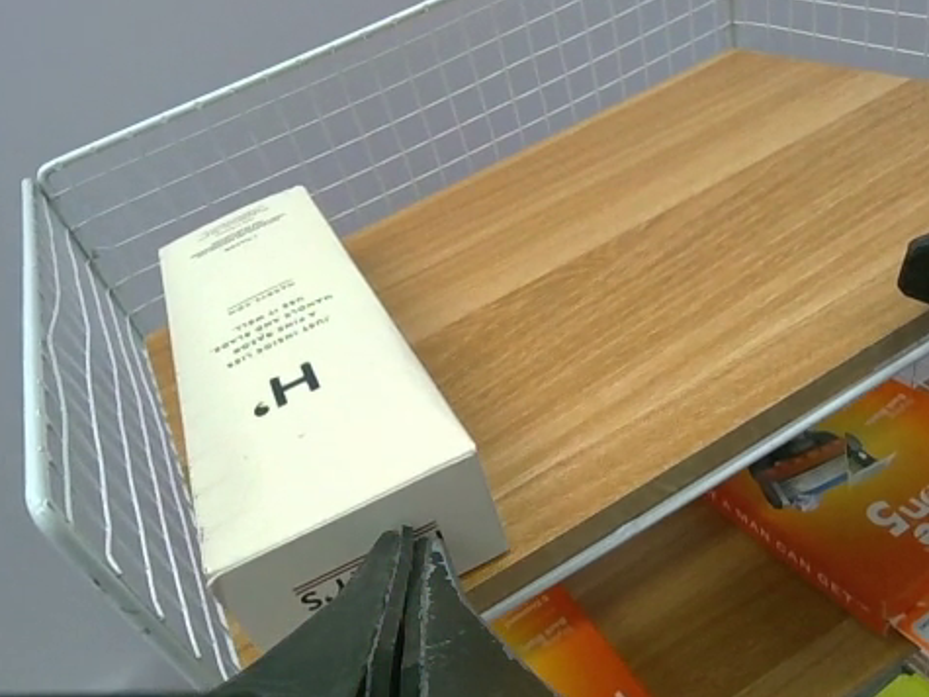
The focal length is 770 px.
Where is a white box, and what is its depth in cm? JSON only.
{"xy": [323, 441], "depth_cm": 15.5}
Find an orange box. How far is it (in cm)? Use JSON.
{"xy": [902, 502], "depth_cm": 30.7}
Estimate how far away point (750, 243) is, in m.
0.225
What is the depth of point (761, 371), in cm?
18.4
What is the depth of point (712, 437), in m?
0.173
